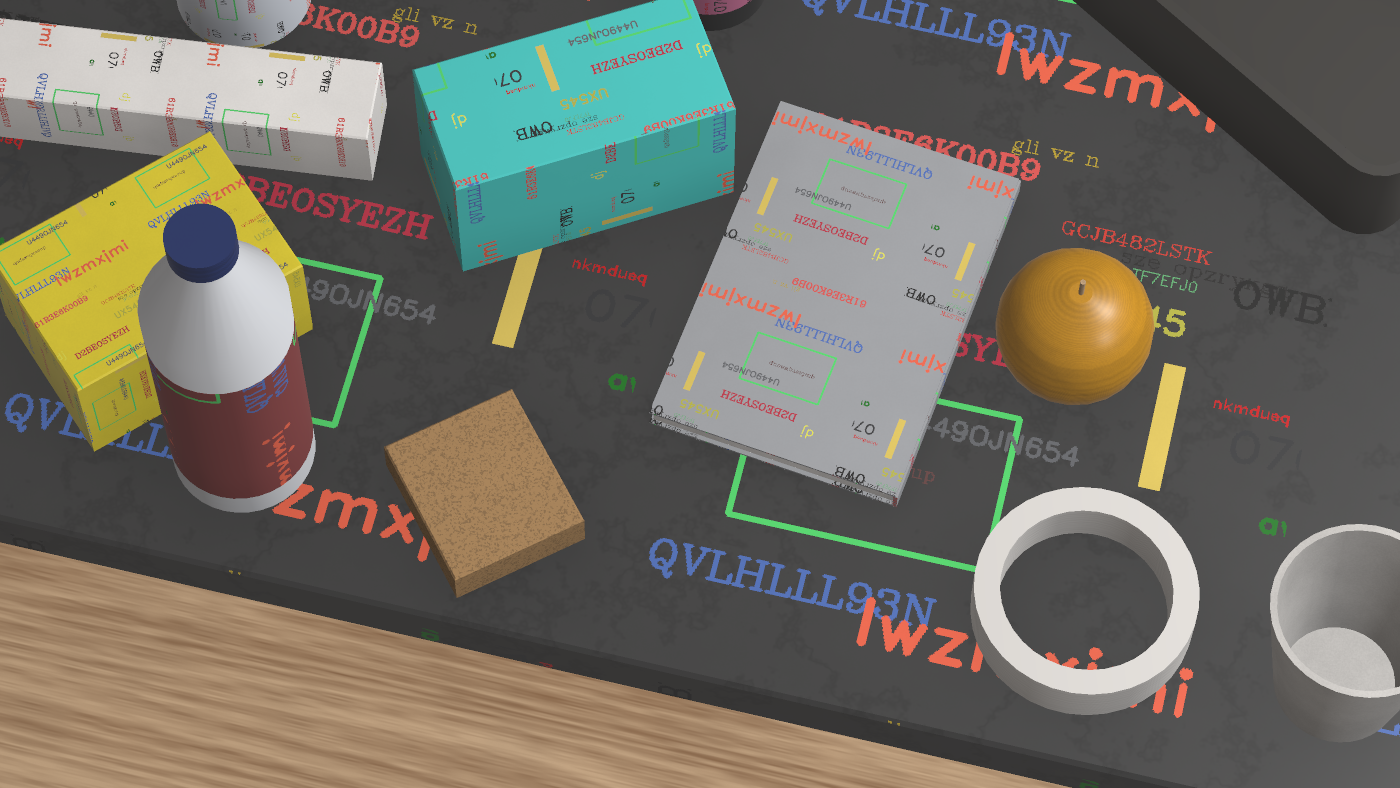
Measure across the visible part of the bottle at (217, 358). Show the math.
Physical span ≈ 6.3 cm
Opposite edges: (151, 371), (298, 343)
Span in the image = √((298 − 151)² + (371 − 343)²) = 150 px
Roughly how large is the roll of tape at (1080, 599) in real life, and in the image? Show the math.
Physical span ≈ 9.8 cm
Opposite edges: (974, 575), (1194, 626)
Span in the image = √((1194 − 974)² + (626 − 575)²) = 226 px
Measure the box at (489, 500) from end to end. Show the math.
Physical span ≈ 7.6 cm
Opposite edges: (446, 419), (524, 566)
Span in the image = √((524 − 446)² + (566 − 419)²) = 166 px
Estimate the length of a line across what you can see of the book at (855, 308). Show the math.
Physical span ≈ 11.9 cm
Opposite edges: (716, 255), (957, 348)
Span in the image = √((957 − 716)² + (348 − 255)²) = 258 px
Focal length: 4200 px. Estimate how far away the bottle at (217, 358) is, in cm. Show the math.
Depth = focal length × physical span / span in the image = 4200 × 6.3 / 150 = 176.4 cm
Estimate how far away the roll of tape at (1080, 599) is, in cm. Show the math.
Depth = focal length × physical span / span in the image = 4200 × 9.8 / 226 = 182.1 cm
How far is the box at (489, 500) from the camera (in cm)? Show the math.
Depth = focal length × physical span / span in the image = 4200 × 7.6 / 166 = 192.3 cm
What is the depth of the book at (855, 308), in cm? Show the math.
Depth = focal length × physical span / span in the image = 4200 × 11.9 / 258 = 193.7 cm
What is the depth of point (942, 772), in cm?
284.1
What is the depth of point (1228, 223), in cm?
194.8
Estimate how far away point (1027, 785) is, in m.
2.84
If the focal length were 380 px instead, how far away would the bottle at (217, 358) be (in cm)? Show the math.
Depth = focal length × physical span / span in the image = 380 × 6.3 / 150 = 16.0 cm
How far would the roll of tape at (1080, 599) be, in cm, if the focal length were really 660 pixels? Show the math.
Depth = focal length × physical span / span in the image = 660 × 9.8 / 226 = 28.6 cm
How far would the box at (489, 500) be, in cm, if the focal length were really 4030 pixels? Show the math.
Depth = focal length × physical span / span in the image = 4030 × 7.6 / 166 = 184.5 cm
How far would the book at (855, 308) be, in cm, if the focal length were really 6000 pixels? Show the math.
Depth = focal length × physical span / span in the image = 6000 × 11.9 / 258 = 276.7 cm
